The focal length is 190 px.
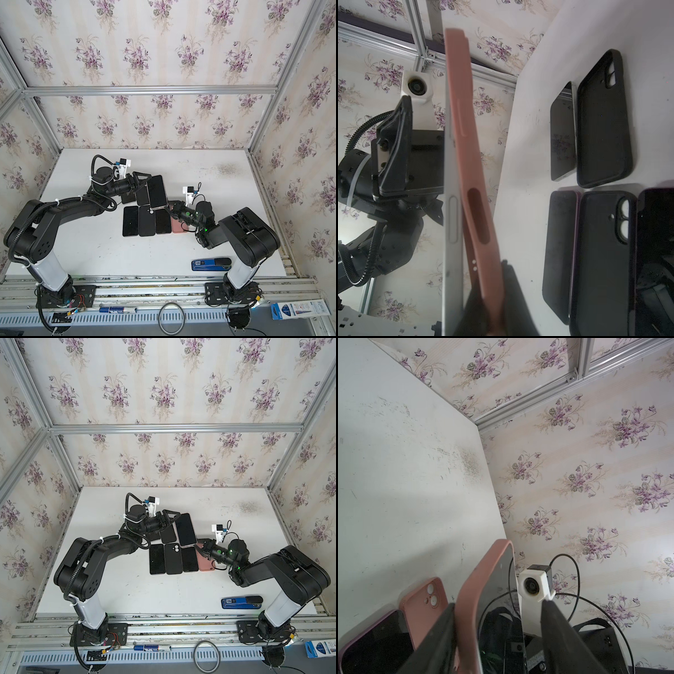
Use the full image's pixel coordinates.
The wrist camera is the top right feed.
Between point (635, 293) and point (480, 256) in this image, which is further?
point (635, 293)

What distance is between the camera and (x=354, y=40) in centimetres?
65.7

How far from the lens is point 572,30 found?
37.4 cm

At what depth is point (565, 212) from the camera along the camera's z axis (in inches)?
10.38

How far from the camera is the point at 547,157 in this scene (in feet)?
1.203

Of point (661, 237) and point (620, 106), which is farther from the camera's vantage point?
point (620, 106)

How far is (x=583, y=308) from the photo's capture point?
8.12 inches

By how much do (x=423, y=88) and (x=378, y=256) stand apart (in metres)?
0.227

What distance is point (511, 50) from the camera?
66.5 cm

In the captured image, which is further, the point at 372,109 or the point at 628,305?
the point at 372,109

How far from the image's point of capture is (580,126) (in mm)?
277

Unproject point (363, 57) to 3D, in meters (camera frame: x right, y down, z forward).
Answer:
(-0.542, -0.389, 0.668)

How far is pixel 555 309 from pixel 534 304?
77 millimetres

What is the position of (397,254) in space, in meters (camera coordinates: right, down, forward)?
(-0.158, 0.117, 0.261)

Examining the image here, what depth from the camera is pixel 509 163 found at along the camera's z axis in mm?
625

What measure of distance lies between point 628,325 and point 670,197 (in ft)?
0.329

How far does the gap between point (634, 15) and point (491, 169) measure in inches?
24.34
